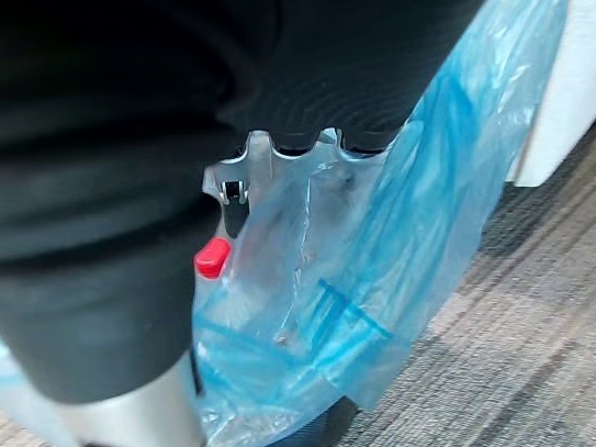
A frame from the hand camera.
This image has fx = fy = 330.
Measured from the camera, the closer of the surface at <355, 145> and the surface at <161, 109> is the surface at <161, 109>.
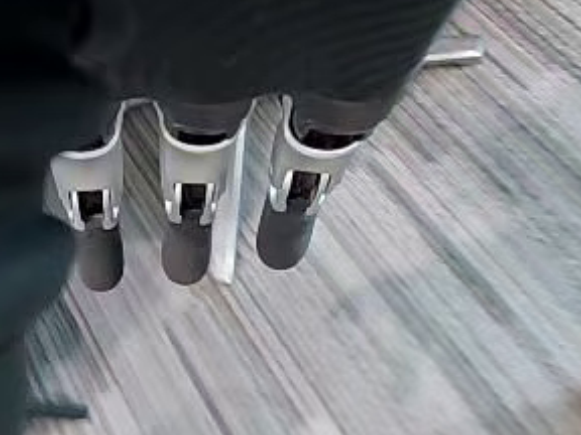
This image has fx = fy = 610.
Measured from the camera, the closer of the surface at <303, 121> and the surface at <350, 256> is the surface at <303, 121>.
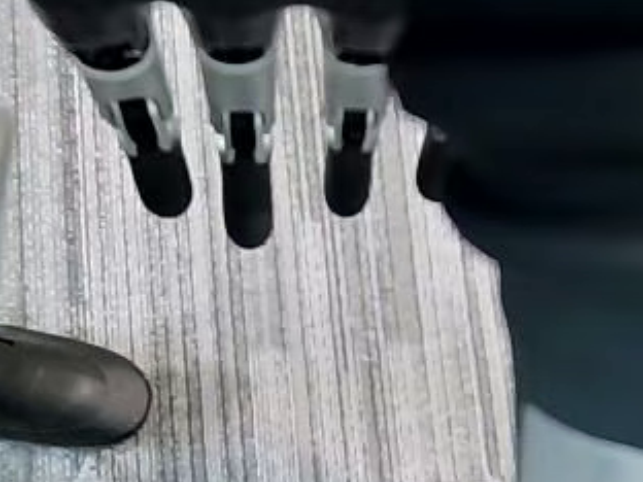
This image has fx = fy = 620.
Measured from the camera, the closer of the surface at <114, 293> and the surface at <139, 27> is the surface at <139, 27>.
